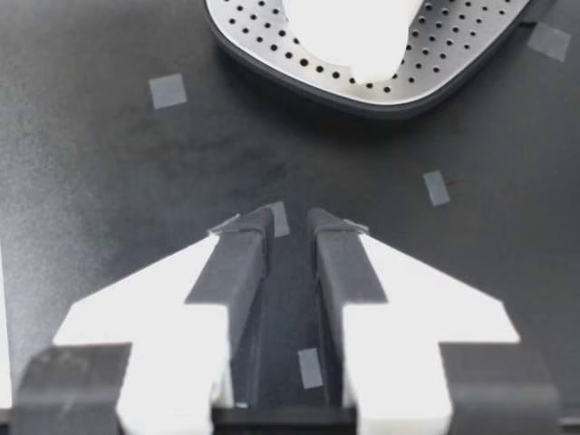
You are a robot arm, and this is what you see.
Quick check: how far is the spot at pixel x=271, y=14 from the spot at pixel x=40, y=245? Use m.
0.17 m
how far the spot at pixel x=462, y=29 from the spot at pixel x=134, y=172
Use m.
0.19 m
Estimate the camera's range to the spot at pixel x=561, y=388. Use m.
0.29 m
